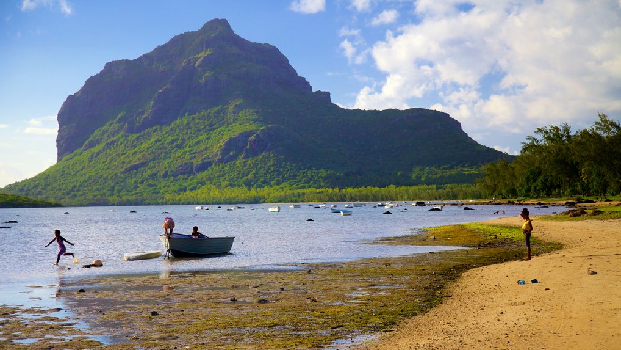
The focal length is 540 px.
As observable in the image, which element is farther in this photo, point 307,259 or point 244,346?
point 307,259

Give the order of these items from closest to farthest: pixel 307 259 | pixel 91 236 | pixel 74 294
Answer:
1. pixel 74 294
2. pixel 307 259
3. pixel 91 236

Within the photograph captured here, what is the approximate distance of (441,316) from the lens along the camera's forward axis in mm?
14580

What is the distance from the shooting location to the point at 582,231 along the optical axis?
3639cm

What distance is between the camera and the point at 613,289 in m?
14.4

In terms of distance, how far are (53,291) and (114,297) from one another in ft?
13.1

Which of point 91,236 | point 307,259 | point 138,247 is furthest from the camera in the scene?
point 91,236

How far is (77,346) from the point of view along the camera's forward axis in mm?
12530

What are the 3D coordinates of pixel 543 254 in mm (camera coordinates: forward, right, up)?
(26229, 11221, -3827)

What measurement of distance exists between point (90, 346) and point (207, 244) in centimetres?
2613

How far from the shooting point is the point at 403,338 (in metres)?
12.5

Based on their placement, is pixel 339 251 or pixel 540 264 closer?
pixel 540 264

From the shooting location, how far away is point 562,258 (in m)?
22.7

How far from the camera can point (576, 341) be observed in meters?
10.7

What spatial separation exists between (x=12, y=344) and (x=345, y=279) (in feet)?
43.4

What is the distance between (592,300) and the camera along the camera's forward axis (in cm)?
1354

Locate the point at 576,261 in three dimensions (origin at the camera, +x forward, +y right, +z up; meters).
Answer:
(20.90, 10.23, -3.33)

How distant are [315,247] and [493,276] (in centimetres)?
2326

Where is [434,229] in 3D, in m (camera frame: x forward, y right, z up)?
(55.82, 12.68, -5.64)

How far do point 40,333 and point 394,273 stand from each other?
47.7 feet

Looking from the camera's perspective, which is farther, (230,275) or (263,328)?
(230,275)

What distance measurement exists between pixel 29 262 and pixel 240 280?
20.5 metres

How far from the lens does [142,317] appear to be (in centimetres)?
1576
